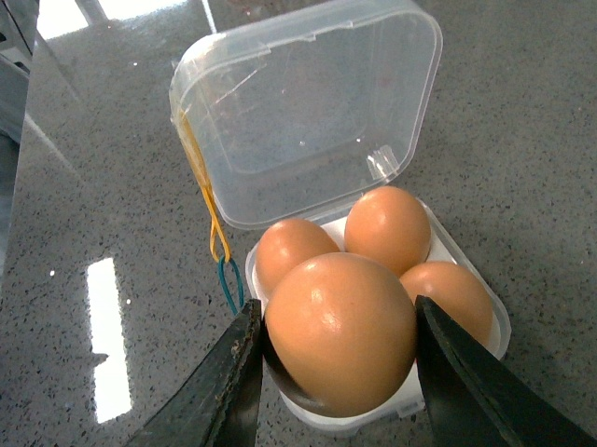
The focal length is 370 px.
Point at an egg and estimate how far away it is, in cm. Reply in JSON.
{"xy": [340, 321], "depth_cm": 8.3}
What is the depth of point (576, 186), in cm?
23.3
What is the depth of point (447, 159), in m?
0.266
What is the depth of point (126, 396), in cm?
19.1
